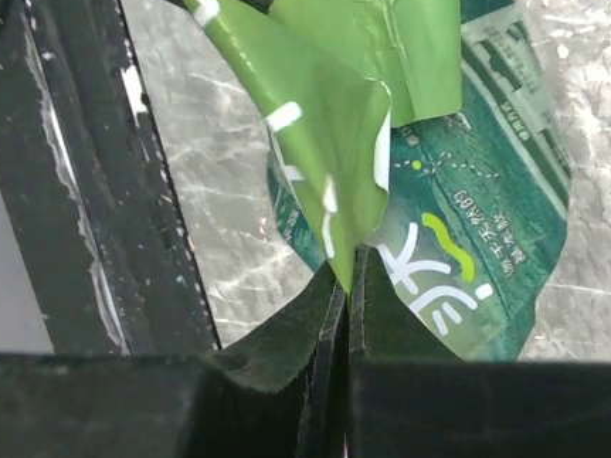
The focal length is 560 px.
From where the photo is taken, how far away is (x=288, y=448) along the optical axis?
0.179ft

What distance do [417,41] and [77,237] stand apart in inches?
12.15

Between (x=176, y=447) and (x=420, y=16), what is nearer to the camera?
(x=176, y=447)

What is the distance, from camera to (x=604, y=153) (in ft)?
1.01

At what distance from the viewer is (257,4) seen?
11.8 centimetres

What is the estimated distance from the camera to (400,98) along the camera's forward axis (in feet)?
0.49

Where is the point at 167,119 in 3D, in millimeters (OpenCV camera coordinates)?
(-87, -71, 367)

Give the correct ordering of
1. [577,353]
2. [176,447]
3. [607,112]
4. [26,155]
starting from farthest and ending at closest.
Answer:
[26,155]
[577,353]
[607,112]
[176,447]

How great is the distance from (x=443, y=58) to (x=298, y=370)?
108mm

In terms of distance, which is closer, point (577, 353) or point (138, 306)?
point (577, 353)

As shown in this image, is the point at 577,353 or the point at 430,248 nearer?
the point at 430,248

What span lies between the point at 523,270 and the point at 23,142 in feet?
1.13

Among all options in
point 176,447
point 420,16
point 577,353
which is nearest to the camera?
point 176,447

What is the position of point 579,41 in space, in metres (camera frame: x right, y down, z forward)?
(0.158, -0.108, 0.299)

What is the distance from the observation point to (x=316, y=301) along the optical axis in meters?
0.10

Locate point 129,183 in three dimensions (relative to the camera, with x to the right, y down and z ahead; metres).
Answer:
(-0.114, -0.030, 0.380)

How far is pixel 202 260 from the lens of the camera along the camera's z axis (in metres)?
0.38

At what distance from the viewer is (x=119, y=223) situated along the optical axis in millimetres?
386

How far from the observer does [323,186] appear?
0.11 m

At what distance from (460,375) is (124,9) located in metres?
0.38

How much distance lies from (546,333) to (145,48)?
0.31 meters

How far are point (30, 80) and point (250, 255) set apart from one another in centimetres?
18.3

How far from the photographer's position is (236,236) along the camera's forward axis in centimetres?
37.1
